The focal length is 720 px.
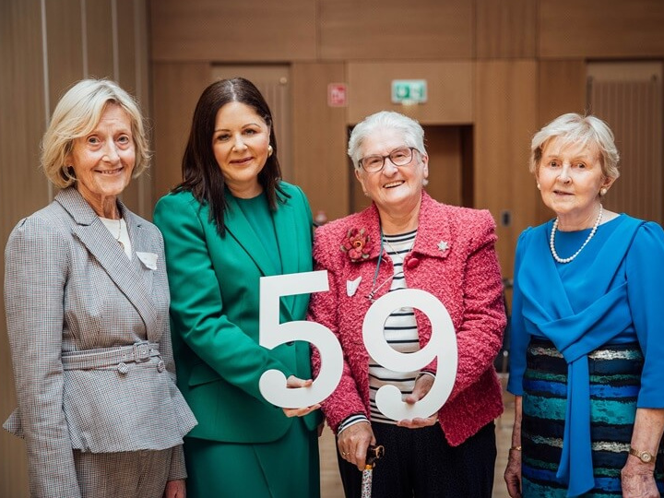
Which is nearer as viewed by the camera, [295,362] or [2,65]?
[295,362]

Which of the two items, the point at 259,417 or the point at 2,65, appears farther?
the point at 2,65

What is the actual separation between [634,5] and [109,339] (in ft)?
24.2

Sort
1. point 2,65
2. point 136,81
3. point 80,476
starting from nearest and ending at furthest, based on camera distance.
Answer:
1. point 80,476
2. point 2,65
3. point 136,81

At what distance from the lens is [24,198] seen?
142 inches

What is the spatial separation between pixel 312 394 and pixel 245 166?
0.66m

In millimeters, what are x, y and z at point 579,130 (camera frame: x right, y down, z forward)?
(663, -317, 1927)

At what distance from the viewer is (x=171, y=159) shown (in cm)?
760

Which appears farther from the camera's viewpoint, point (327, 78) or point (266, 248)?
point (327, 78)

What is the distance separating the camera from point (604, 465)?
6.11ft

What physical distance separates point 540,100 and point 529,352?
6.08 metres

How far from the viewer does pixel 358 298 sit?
2017 mm

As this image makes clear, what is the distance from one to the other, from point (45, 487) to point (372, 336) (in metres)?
0.83

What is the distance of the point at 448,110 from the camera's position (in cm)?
758

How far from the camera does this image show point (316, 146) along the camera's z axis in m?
7.59

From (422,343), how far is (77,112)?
106cm

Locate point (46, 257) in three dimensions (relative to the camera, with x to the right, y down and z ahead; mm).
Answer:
(-655, 20, 1677)

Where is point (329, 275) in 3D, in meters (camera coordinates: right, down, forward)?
(-0.01, 0.08, 2.10)

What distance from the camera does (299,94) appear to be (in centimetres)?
754

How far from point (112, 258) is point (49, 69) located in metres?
2.74

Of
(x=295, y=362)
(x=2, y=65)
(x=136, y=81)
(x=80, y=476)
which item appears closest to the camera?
(x=80, y=476)

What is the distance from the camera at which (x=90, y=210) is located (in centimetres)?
183

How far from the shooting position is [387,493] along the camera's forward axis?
78.9 inches
